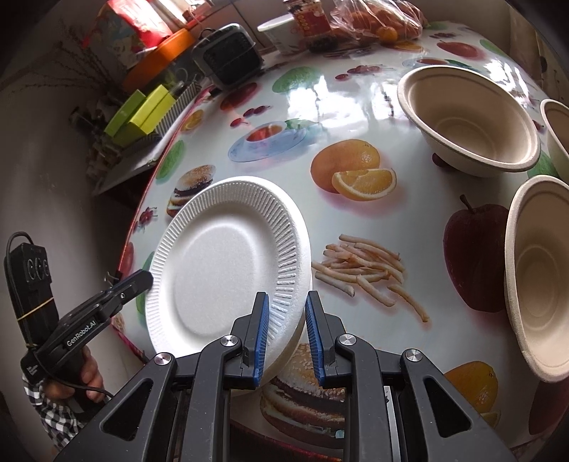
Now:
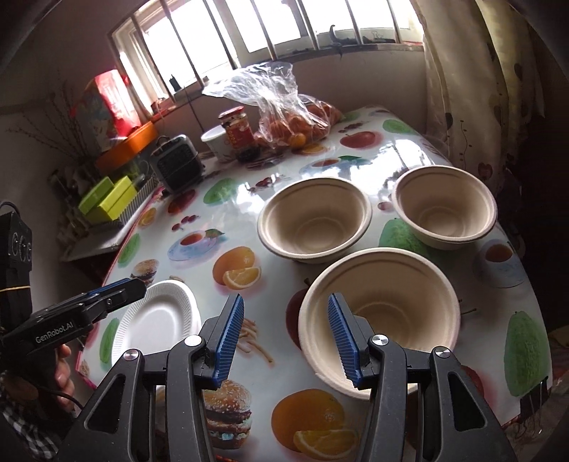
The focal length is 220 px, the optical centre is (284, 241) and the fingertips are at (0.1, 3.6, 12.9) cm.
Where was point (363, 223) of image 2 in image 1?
[533, 139]
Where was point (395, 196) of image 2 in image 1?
[546, 119]
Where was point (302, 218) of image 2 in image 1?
[439, 113]
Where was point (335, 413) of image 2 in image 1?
[489, 393]
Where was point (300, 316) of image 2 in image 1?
[508, 258]
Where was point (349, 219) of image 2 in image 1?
[497, 129]
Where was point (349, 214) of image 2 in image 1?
[497, 123]
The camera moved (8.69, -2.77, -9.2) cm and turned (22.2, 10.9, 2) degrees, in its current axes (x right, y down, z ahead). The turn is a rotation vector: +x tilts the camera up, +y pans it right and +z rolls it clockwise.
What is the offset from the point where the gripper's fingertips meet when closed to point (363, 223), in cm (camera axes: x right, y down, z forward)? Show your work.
In image 1: (533, 139)
Lens distortion: too large to triangulate
Depth by eye ~ 21.3 cm
Right of the camera ~ 8.1 cm
Down from the camera ~ -1.9 cm
Offset = (right, down, depth) - fingertips = (8.1, -1.9, 21.3) - (0.1, 3.6, 12.9) = (8.0, -5.5, 8.4) cm
Between the fingers? no
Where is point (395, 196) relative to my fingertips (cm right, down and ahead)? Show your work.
In image 1: (546, 119)
Lens distortion: too large to triangulate
Depth by eye ~ 22.0 cm
Right of the camera ~ 12.5 cm
Down from the camera ~ -5.1 cm
Offset = (right, down, depth) - fingertips = (12.5, -5.1, 22.0) - (0.1, 3.6, 12.9) = (12.4, -8.7, 9.1) cm
Between the fingers? no
